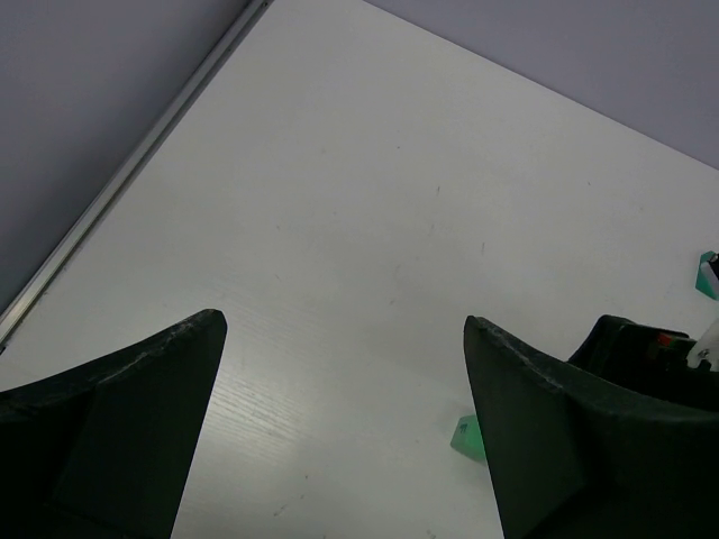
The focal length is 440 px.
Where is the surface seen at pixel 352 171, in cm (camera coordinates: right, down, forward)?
(-0.8, -11.7, 50.6)

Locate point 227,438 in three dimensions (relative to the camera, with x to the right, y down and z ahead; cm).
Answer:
(-11.1, 13.8, 36.9)

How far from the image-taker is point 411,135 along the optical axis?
54.8 centimetres

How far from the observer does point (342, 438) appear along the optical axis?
1.278 ft

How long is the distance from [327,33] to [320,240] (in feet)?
1.029

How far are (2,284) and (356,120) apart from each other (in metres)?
0.397

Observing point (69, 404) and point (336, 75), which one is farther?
point (336, 75)

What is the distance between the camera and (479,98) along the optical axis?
605 mm

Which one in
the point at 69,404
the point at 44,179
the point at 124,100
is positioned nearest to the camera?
the point at 69,404

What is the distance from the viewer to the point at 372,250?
0.470 meters

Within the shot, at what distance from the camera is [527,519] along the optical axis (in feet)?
0.306

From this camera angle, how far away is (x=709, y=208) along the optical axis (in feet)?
2.057

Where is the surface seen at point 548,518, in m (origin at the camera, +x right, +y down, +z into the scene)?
(0.036, 0.046, 0.083)

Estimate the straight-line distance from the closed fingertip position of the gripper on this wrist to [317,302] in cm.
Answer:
28.7

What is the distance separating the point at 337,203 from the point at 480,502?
325 mm

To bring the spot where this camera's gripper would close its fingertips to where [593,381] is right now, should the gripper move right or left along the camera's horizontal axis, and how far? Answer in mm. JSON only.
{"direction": "right", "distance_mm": 54}

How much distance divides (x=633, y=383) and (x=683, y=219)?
18.83 inches

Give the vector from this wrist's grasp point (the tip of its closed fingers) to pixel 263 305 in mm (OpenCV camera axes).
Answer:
(-85, 14, 271)

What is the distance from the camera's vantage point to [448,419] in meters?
0.418

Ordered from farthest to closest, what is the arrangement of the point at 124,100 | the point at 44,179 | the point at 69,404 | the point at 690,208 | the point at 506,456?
the point at 690,208, the point at 124,100, the point at 44,179, the point at 506,456, the point at 69,404

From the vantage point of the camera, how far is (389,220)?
0.490 metres

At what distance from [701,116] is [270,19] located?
0.610 meters

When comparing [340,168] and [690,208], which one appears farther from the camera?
[690,208]

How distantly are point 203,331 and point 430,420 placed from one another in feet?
1.072

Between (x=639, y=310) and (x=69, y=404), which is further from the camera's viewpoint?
(x=639, y=310)

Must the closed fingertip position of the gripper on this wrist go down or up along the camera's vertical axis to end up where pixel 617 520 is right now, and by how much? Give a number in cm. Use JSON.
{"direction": "down", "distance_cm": 2.0}

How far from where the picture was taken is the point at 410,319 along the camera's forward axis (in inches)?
17.71
